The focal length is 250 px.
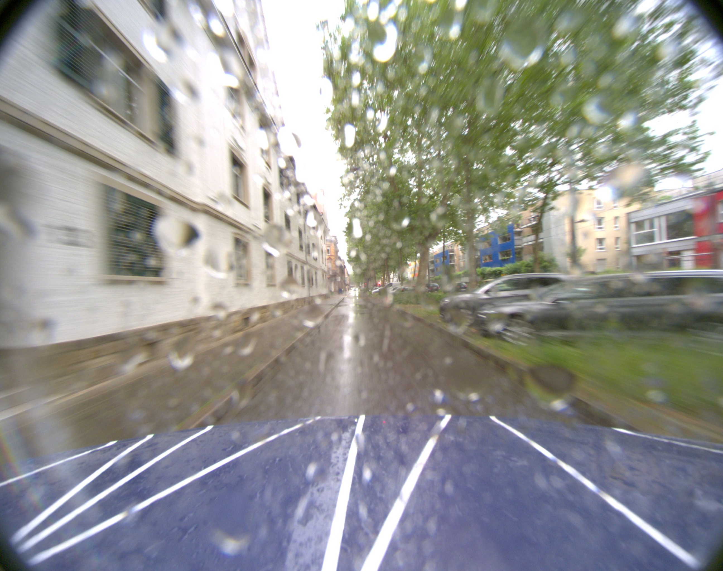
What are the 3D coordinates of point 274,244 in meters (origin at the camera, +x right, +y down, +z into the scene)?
(-4.47, -2.23, 12.80)

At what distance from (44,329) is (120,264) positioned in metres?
1.48

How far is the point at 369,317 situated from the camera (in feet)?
43.3

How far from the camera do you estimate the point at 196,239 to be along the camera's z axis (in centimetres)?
675

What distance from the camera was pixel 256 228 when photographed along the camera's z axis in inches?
421

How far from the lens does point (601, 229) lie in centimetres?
3365

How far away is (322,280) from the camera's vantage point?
29608 millimetres

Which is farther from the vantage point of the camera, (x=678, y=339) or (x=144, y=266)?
(x=144, y=266)

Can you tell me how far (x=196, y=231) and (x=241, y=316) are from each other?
3.16 metres

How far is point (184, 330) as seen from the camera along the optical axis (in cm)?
603

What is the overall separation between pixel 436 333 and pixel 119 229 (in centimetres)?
774

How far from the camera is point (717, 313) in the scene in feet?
13.2

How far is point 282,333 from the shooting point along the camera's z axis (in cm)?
906

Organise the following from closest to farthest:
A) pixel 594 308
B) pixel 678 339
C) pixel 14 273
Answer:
1. pixel 14 273
2. pixel 678 339
3. pixel 594 308

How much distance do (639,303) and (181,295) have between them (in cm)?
946

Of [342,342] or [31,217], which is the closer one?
[31,217]

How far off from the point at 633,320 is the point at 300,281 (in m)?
17.8

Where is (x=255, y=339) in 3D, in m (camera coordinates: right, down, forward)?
(-3.43, 1.64, 8.12)

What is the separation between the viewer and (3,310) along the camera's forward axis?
332cm

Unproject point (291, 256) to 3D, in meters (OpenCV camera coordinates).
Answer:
(-4.69, -2.05, 16.59)

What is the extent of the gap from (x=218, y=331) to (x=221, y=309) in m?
0.71

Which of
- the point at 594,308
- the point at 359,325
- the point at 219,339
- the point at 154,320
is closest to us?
the point at 594,308

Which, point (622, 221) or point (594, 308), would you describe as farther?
point (622, 221)
